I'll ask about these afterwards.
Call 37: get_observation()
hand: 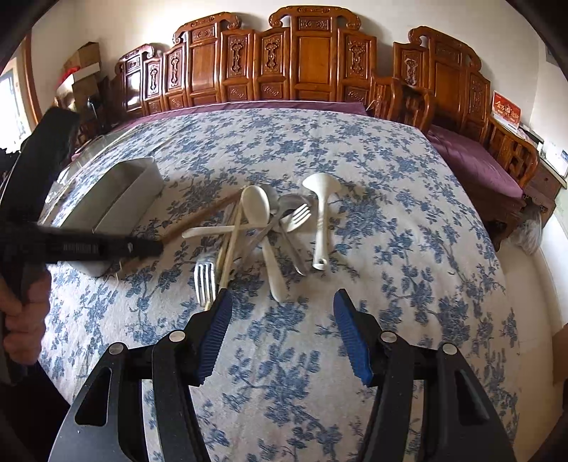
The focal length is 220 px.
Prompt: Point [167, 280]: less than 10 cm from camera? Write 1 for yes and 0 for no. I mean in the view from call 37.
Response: 0

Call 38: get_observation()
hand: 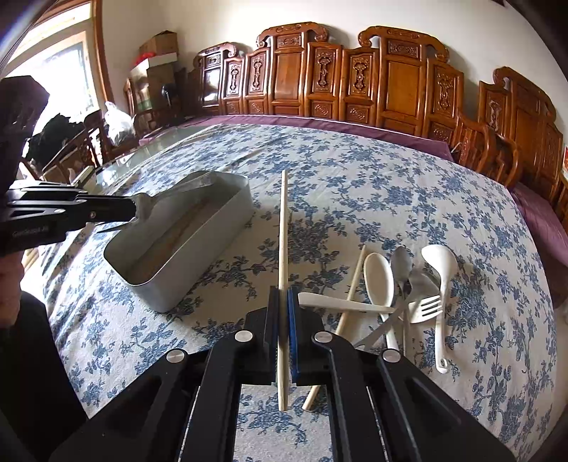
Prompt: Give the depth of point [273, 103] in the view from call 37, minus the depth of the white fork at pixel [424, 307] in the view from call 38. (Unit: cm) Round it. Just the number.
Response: 82

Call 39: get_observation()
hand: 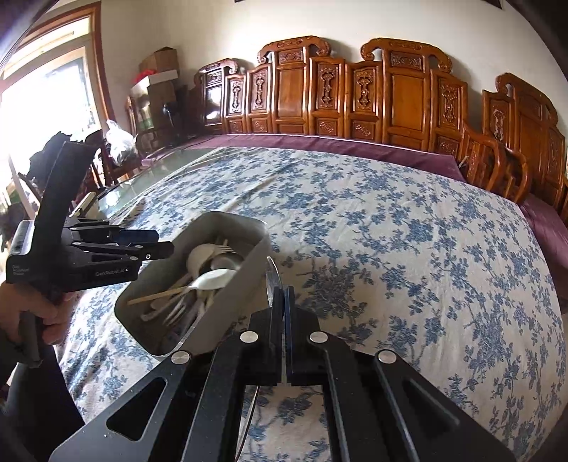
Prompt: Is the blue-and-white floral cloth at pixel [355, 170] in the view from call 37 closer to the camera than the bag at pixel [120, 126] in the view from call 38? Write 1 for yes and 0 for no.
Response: 1

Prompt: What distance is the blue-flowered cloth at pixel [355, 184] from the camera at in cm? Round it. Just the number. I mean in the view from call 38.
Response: 36

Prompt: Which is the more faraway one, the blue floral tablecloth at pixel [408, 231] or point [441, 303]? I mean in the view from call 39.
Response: blue floral tablecloth at pixel [408, 231]

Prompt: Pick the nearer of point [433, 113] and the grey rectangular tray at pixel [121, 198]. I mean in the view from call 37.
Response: grey rectangular tray at pixel [121, 198]

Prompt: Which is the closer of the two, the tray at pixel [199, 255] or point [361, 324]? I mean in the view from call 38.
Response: point [361, 324]

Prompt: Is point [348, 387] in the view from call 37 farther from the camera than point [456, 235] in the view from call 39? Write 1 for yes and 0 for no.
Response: 0

